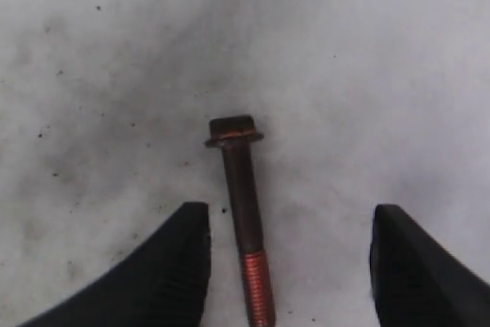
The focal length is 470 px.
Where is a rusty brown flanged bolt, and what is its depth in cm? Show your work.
Location: (241, 213)
Edges: (232, 117), (247, 318)
Size in pixels = √((247 − 232)² + (318 − 117)²) = 202 px
Physical size ≈ 6.9 cm
Depth = focal length × physical size ÷ size in pixels = 470 × 6.9 ÷ 202 = 16.1 cm
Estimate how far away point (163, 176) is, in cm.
16.5
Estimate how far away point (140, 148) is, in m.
0.165
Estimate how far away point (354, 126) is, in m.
0.181
